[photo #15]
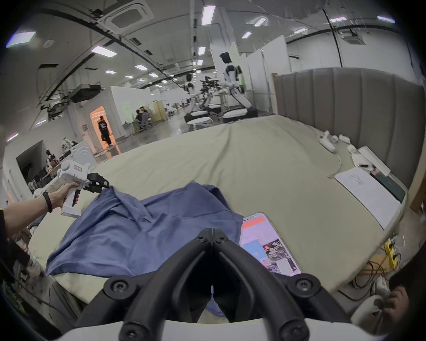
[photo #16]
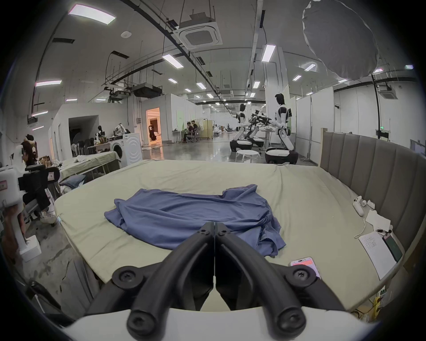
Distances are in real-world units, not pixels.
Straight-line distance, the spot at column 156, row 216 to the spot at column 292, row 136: 4784 mm.
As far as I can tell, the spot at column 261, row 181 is 710 mm from the camera.
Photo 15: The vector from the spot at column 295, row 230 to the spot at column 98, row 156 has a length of 7072 mm.
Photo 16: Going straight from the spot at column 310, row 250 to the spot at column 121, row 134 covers 3377 mm.
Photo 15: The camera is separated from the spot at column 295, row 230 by 203 mm.
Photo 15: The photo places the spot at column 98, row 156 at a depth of 4667 mm.
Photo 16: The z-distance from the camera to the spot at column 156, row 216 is 405 mm.
